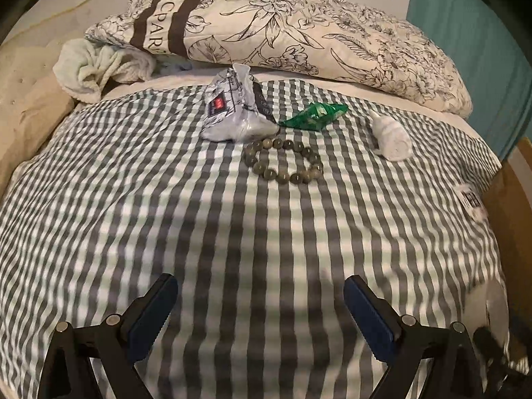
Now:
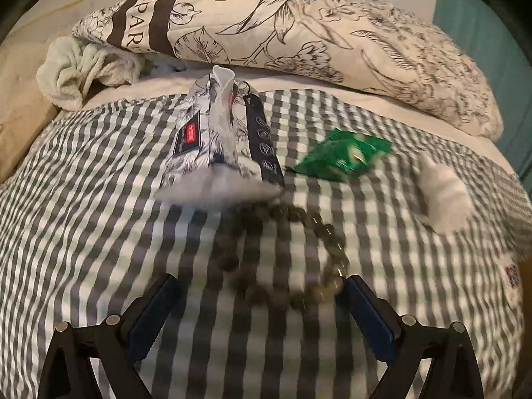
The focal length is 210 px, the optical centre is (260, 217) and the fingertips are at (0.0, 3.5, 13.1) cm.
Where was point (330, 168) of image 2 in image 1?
[306, 119]
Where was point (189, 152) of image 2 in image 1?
[220, 113]
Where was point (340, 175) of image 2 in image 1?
[314, 125]
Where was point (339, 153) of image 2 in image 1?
[312, 111]
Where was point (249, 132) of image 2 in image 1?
[256, 102]
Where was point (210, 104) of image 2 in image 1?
[231, 86]
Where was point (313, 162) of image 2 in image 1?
[296, 118]
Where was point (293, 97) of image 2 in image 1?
[281, 85]
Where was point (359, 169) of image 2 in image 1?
[326, 120]
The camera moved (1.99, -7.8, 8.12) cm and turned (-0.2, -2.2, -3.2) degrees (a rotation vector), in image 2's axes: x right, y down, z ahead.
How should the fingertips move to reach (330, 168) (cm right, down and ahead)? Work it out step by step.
Same point in image 1: (306, 119)
Lens distortion: too large to triangulate
Depth by eye ≈ 14.8 cm
Right of the camera ≈ 5.2 cm
Down from the camera ≈ -3.7 cm
From the fingertips = (right, down, depth) - fingertips = (5.2, -3.7, 14.8) - (0.0, 3.5, 13.1) = (5.2, -7.2, 1.7) cm
Would the fingertips close on that exact spot? no
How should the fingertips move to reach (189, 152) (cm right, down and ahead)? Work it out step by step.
Same point in image 1: (220, 113)
Lens distortion: significant, but it mostly cancels in the depth
With the camera's turn undone = (220, 113) rotated by (0.2, 2.2, 3.2) degrees = (234, 111)
Shift in x = 234 - 189 = 45 px
Pixels from centre = 234 - 260 = -26 px
Depth = (focal length * move right - pixels from centre * move ahead) / shift = (210 * 1.99 - (-26) * 8.12) / 45 = (417.9 - (-211.12)) / 45 = 629.02 / 45 = 14.0 cm
Right of the camera ≈ -5.1 cm
Down from the camera ≈ -4.7 cm
From the fingertips = (right, down, depth) - fingertips = (-5.1, -4.7, 14.0) - (0.0, 3.5, 13.1) = (-5.1, -8.2, 0.9) cm
Would the fingertips close on that exact spot? no
